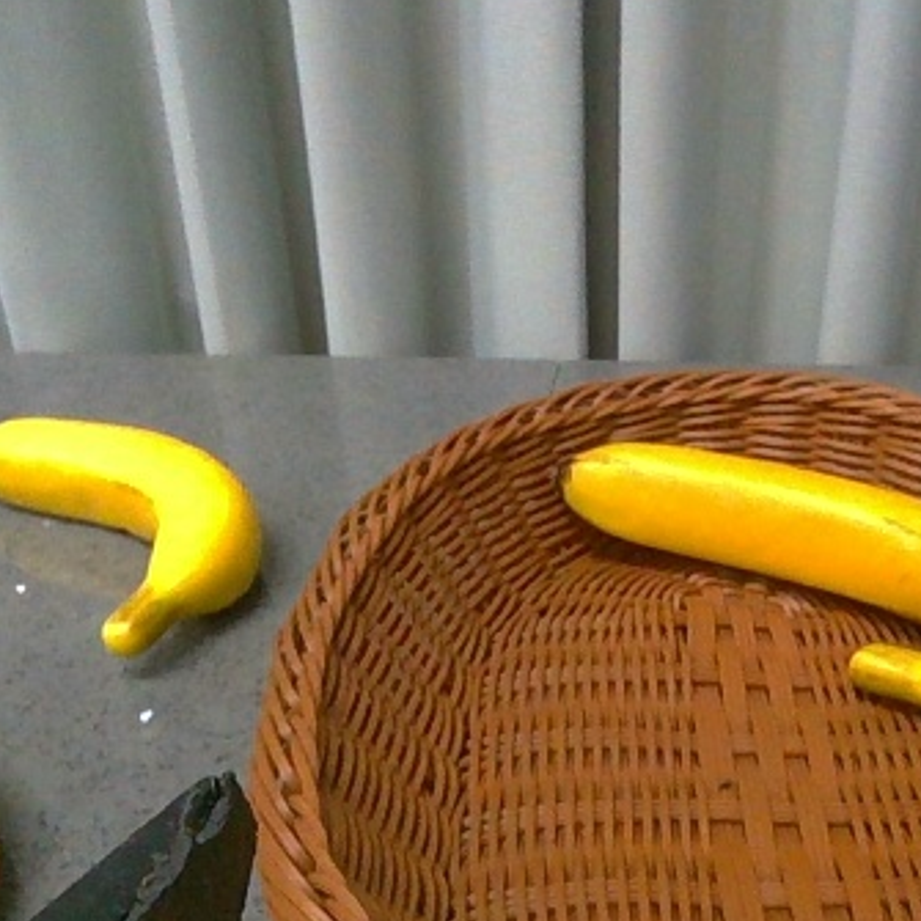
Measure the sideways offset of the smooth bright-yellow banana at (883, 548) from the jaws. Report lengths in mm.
95 mm right
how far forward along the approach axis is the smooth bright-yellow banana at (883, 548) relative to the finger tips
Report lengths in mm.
240 mm
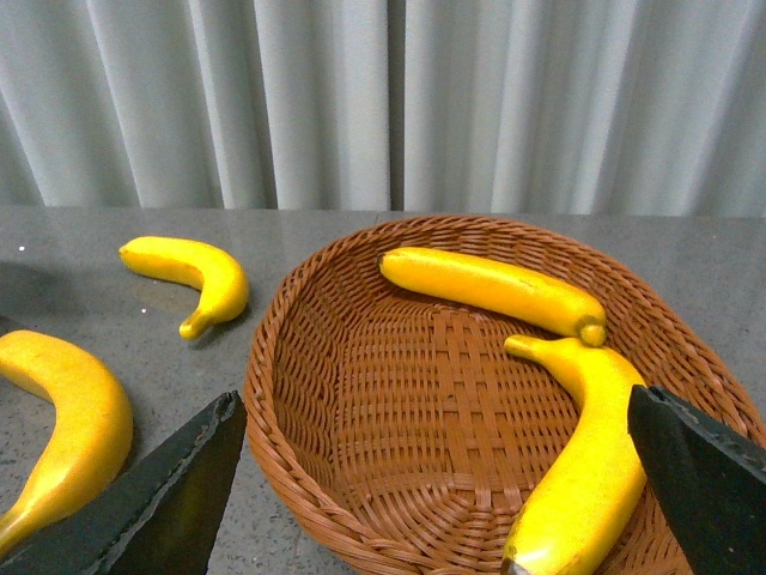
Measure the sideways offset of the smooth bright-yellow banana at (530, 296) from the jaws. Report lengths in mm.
102 mm right
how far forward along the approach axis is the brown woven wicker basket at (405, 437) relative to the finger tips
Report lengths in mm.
128 mm
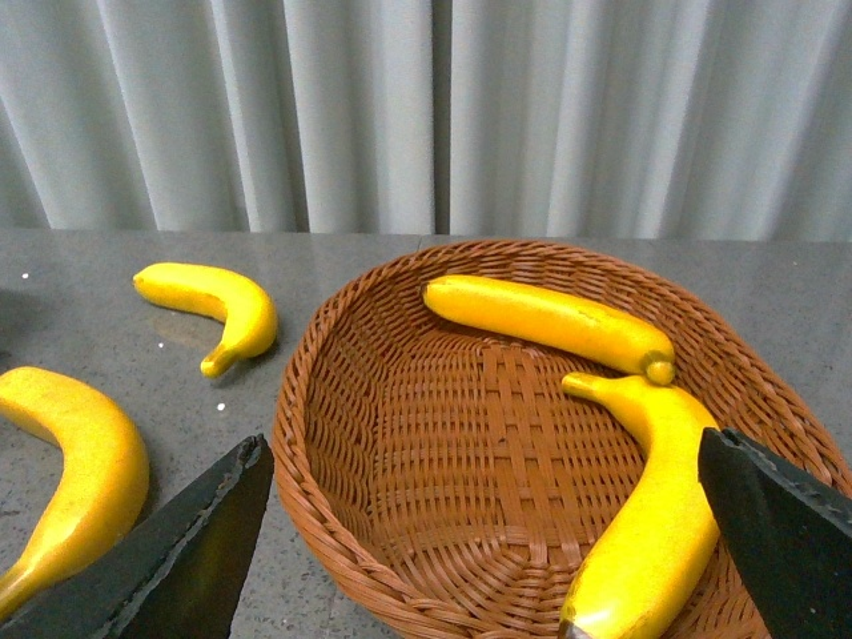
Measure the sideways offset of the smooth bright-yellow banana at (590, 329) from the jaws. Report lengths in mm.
102 mm right
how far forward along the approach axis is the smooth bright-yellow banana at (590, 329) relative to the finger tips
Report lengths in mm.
234 mm
